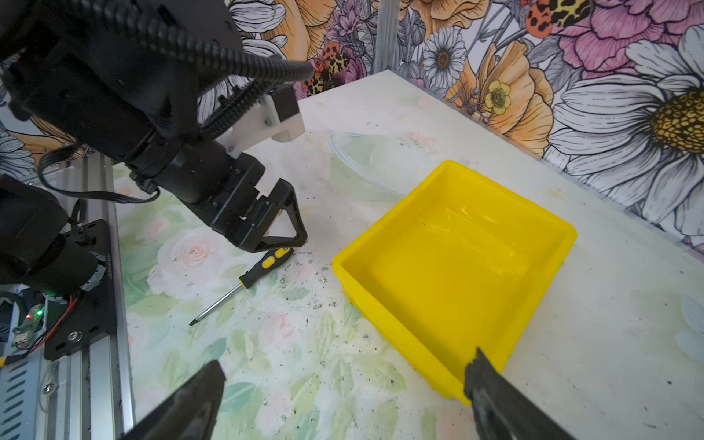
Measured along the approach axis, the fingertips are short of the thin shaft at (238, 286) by two hundred seven millimetres.
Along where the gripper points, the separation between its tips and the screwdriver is two hundred twenty-eight millimetres.
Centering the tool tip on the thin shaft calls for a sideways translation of one hundred forty-two millimetres left.
